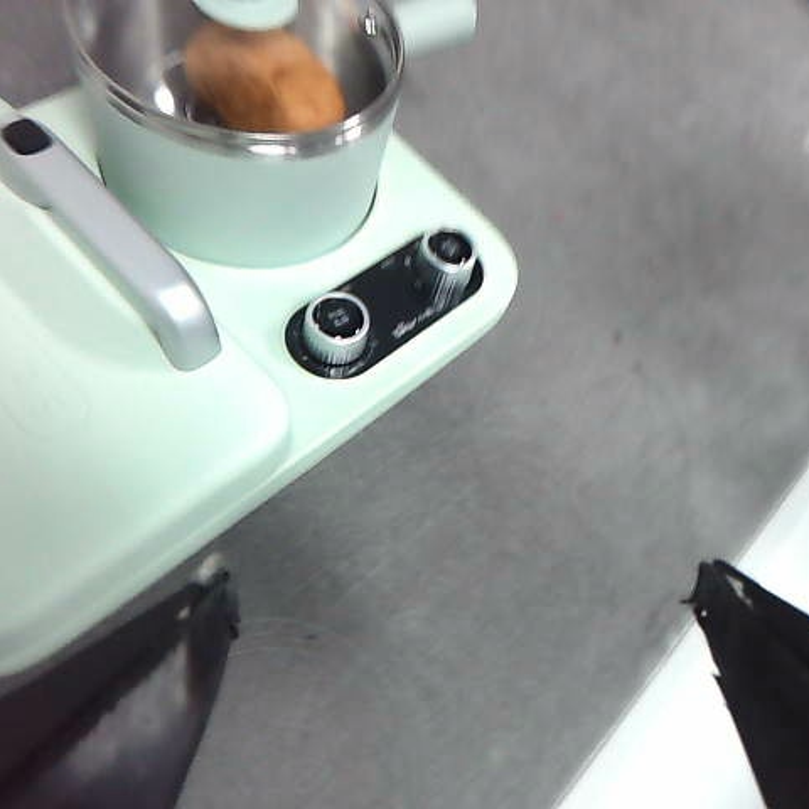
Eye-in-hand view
If the knob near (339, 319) slid steadily rightward across the picture while the lid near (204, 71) stayed put, would their side-to-side gap shrink at first?

no

Looking at a transparency of this image from its reverse side, is the lid to the left or right?

right

